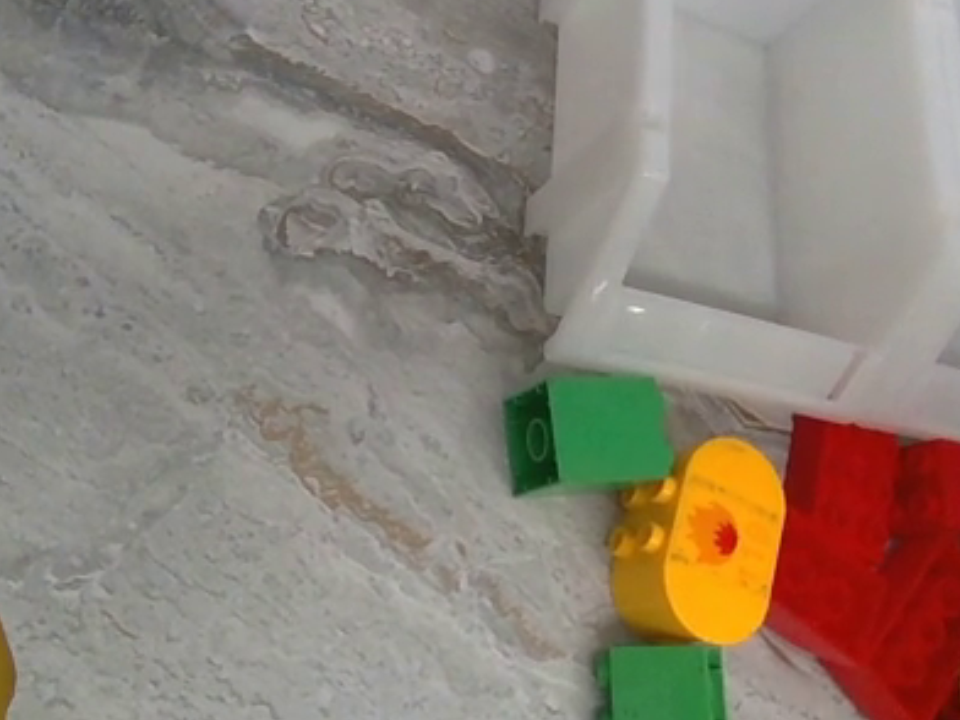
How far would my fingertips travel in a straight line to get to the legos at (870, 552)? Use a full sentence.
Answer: The distance from the fingertips to the legos at (870, 552) is 27.6 cm.
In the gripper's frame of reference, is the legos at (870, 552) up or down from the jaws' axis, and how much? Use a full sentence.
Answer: The up/down offset of the legos at (870, 552) from the tool axis, in the tool frame, is 14.9 cm down.
